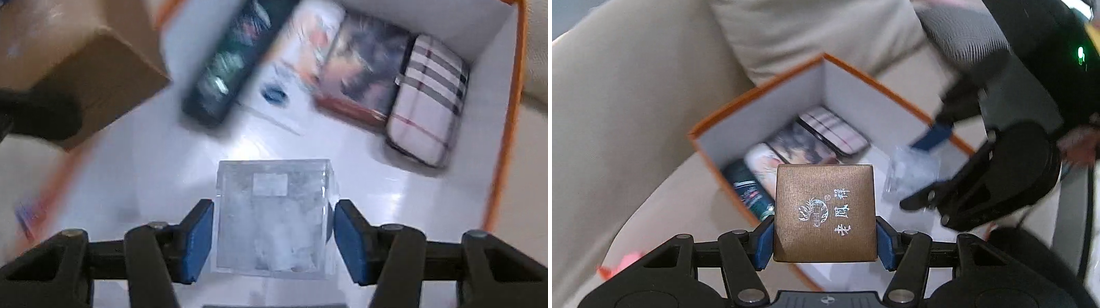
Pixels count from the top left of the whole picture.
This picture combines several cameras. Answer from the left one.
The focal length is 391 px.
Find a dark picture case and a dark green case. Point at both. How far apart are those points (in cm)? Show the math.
Dark picture case: at (362, 72), depth ≈ 30.9 cm
Dark green case: at (241, 56), depth ≈ 31.1 cm
Gap in the image plane ≈ 9.8 cm
Depth gap = 31.1 − 30.9 = 0.2 cm
Straight-line distance = √(gap in the image plane² + depth gap²) = √(9.8² + 0.2²) = 9.8 cm
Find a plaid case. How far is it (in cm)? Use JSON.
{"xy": [429, 98], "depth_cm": 29.9}
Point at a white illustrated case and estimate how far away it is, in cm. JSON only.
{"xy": [309, 41], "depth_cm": 32.1}
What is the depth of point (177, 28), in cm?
25.2
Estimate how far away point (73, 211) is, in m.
0.189
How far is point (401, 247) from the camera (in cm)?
8.4
